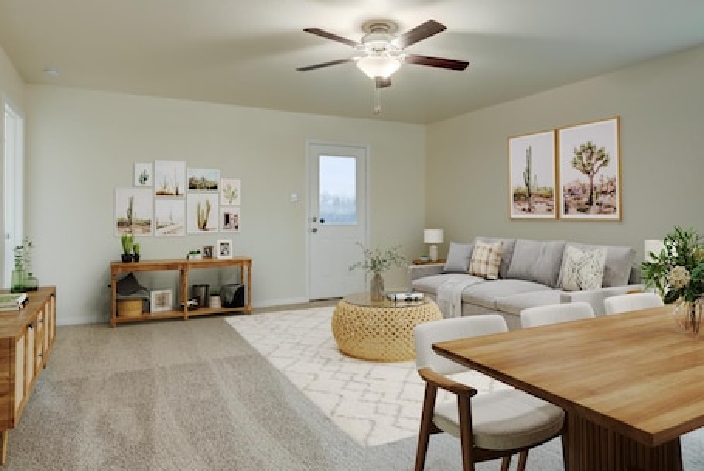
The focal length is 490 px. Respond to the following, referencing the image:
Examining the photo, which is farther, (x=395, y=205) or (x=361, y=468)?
(x=395, y=205)

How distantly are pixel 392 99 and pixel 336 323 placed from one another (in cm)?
288

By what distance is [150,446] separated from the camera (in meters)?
2.57

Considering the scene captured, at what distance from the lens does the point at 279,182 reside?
638cm

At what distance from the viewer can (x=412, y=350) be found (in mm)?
3889

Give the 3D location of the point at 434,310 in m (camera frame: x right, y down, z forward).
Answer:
(0.68, 0.62, 4.05)

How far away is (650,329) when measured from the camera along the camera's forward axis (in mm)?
1948

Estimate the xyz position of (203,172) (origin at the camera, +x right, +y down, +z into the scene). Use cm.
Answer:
(-179, -77, 594)

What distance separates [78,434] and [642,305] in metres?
3.10

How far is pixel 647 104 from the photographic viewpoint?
14.1 ft

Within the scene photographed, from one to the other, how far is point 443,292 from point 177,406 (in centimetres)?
295

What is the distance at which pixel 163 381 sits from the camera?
3.54 m

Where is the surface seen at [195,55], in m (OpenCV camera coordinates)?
(-1.33, -1.54, 4.14)

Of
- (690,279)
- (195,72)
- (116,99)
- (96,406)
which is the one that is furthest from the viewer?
(116,99)

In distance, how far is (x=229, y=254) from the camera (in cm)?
612

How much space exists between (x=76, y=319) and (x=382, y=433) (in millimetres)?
4191

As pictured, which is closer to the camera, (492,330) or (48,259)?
(492,330)

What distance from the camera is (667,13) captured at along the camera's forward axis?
3.20 m

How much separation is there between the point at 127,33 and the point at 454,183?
444 cm

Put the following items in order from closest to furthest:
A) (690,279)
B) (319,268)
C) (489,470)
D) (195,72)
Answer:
(690,279) < (489,470) < (195,72) < (319,268)

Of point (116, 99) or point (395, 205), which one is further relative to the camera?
point (395, 205)

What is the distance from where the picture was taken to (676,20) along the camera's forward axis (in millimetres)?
3331

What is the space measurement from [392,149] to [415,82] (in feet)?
7.12
